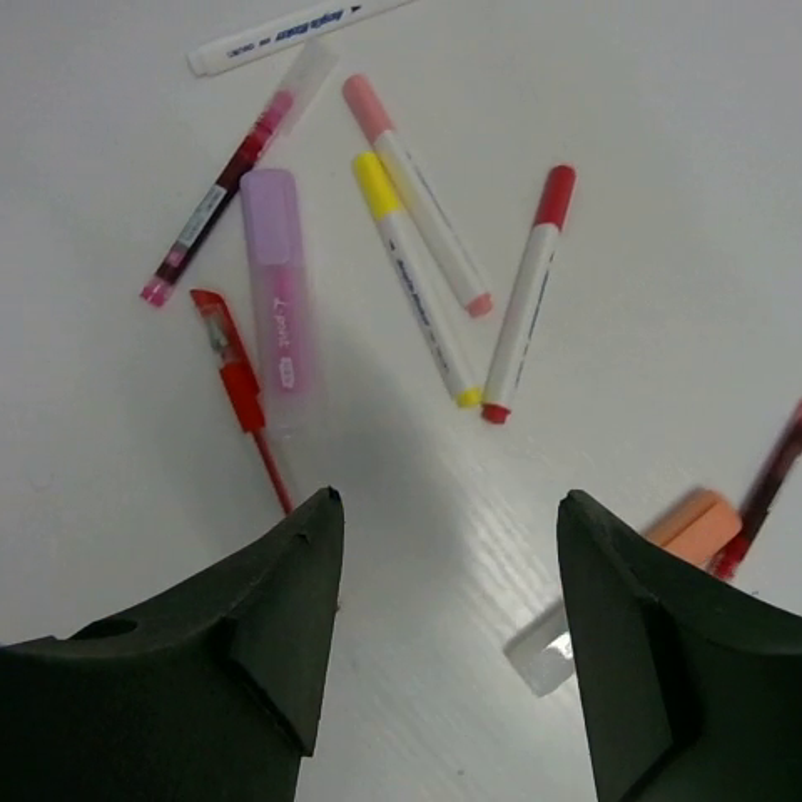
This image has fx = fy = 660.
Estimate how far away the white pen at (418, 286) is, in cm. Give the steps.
Physical size: about 12.3 cm
Edges: (362, 153), (470, 407)
Size in the image = sqrt((470 - 362)^2 + (407 - 153)^2) = 276 px
Depth = focal length * physical size / size in the image = 660 * 12.3 / 276 = 29.4 cm
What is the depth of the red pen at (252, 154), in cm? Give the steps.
Physical size: about 14.3 cm
Edges: (151, 305), (325, 47)
Size in the image = sqrt((325 - 151)^2 + (305 - 47)^2) = 311 px
Depth = focal length * physical size / size in the image = 660 * 14.3 / 311 = 30.3 cm
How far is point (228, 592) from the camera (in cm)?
8.8
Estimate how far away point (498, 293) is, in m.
0.299
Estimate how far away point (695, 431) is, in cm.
30.2
